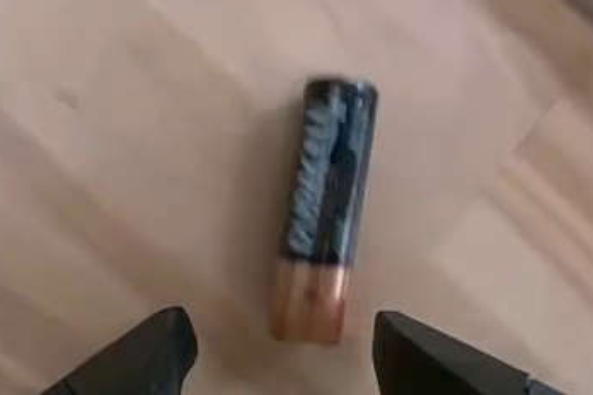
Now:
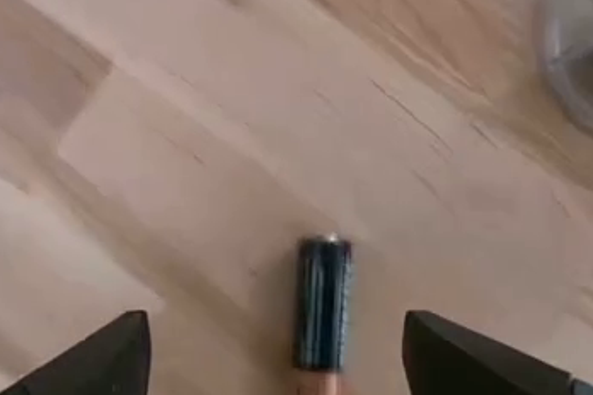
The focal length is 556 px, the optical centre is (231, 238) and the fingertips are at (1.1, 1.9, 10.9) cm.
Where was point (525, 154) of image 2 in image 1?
out of view
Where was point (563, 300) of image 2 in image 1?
[477, 182]
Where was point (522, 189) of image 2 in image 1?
[443, 28]
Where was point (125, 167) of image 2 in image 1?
out of view
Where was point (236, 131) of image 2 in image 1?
out of view
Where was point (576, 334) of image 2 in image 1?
[487, 228]
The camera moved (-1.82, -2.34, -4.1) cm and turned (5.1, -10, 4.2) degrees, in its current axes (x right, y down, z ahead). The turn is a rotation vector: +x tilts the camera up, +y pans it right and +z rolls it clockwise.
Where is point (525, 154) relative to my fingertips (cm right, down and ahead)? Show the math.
Match in image 1: out of view, so can't triangulate
Depth ≈ 14.8 cm
Right of the camera = (x − centre x) × depth / focal length = (525 − 231) × 14.8 / 556 = 7.8 cm
Down from the camera = (y − centre y) × depth / focal length = (154 − 238) × 14.8 / 556 = -2.2 cm
From the fingertips = (right, down, depth) − fingertips = (7.8, -2.2, 14.8) − (1.1, 1.9, 10.9) = (6.7, -4.1, 3.9) cm
Between the fingers? no
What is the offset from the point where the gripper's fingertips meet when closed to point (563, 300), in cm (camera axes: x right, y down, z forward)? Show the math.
Match in image 1: (477, 182)
Lens distortion: small
With the camera's turn undone = (477, 182) rotated by (-5.1, 10, -4.2) degrees = (598, 205)
Disparity in y = 205 − 300 = -95 px
Pixels from centre = 205 − 238 = -33 px
Depth = (focal length × move down − pixels from centre × move ahead) / disparity = (556 × (-2.34) − (-33) × (-4.1)) / (-95) = (-1301.04 − 135.3) / (-95) = -1436.34 / (-95) = 15.1 cm
Right of the camera = (x − centre x) × depth / focal length = (563 − 231) × 15.1 / 556 = 9.0 cm
Down from the camera = (y − centre y) × depth / focal length = (300 − 238) × 15.1 / 556 = 1.7 cm
From the fingertips = (right, down, depth) − fingertips = (9.0, 1.7, 15.1) − (1.1, 1.9, 10.9) = (7.9, -0.2, 4.2) cm
Between the fingers? no
